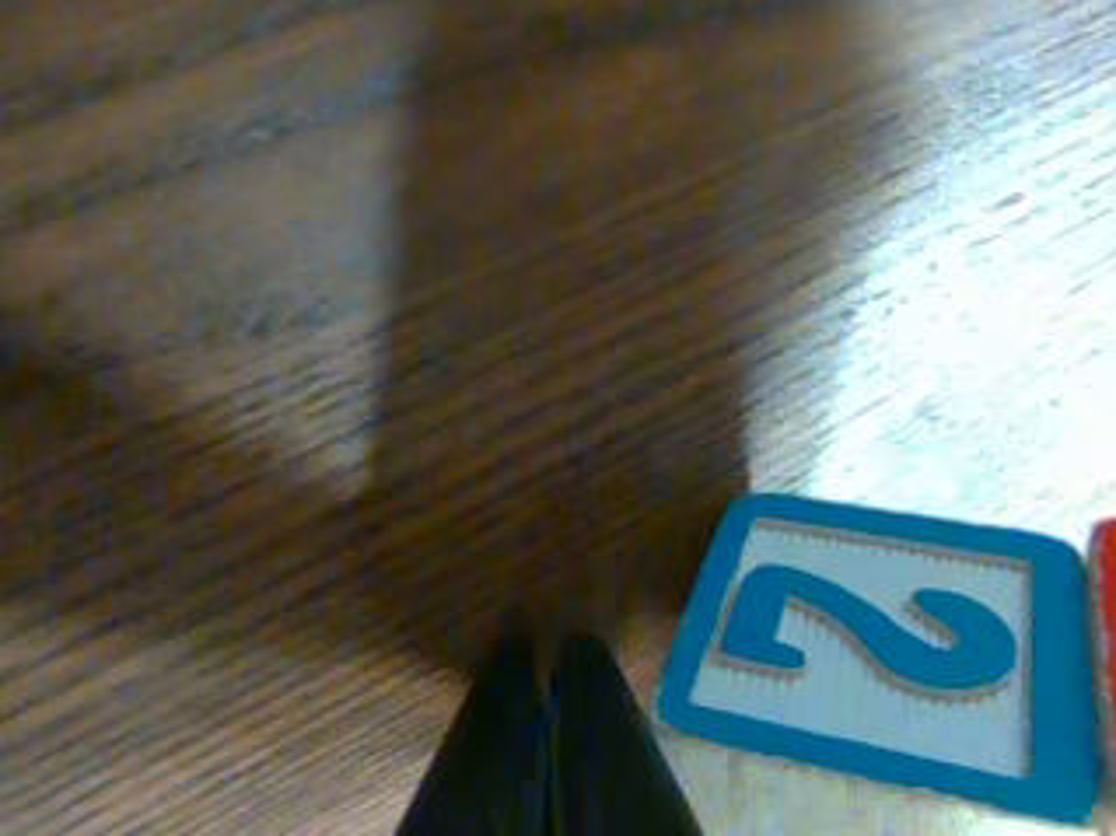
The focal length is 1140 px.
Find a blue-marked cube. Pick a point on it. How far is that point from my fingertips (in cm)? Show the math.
Where the fingertips would meet: pixel (554, 694), depth ≈ 9.5 cm
Blue-marked cube: pixel (883, 641), depth ≈ 8.5 cm
Ahead = object depth - fingertip depth = 8.5 - 9.5 = -1.0 cm
Right of the fingertips ≈ 2.5 cm
Down from the fingertips ≈ -0.7 cm
Straight-line distance = sqrt(ahead^2 + right^2 + down^2) = sqrt((-1.0)^2 + 2.5^2 + (-0.7)^2) = 2.8 cm
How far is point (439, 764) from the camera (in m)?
0.073
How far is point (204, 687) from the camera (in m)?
0.082
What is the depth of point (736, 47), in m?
0.086
